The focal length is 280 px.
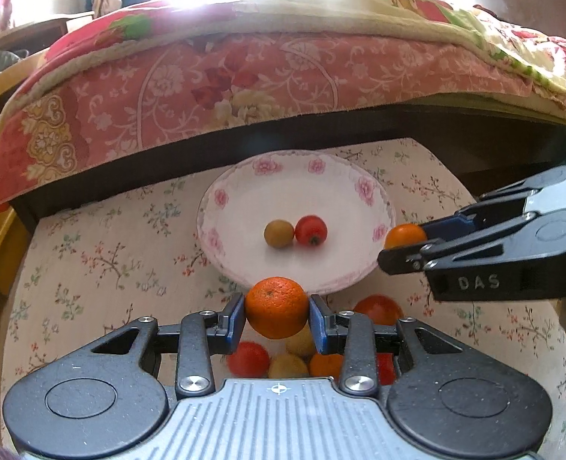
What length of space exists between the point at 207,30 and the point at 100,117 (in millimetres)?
161

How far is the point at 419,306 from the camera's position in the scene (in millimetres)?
216

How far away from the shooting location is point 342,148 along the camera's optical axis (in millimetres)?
363

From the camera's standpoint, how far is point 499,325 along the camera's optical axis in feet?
0.631

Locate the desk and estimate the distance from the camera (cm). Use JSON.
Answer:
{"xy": [92, 253], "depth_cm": 25.7}

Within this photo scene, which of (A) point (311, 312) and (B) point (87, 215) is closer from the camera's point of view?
(A) point (311, 312)

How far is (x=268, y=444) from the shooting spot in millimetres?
43

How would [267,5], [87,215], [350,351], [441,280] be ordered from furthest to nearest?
[87,215] > [267,5] > [441,280] > [350,351]

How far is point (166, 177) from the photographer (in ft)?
1.096

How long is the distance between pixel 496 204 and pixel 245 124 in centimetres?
27.5

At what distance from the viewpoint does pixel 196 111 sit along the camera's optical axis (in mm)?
295

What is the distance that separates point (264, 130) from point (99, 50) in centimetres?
22.9

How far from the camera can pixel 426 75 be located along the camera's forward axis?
1.094 ft

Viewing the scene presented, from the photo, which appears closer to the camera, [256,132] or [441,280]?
[441,280]

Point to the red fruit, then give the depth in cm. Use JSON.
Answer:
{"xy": [310, 230], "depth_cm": 24.0}

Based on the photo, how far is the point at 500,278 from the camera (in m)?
0.083

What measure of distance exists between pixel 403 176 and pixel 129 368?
1.137 feet

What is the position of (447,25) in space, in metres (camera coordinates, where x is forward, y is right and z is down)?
(0.305, 0.269, -0.335)

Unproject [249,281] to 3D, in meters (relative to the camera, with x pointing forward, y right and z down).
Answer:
(0.204, -0.025, 0.038)
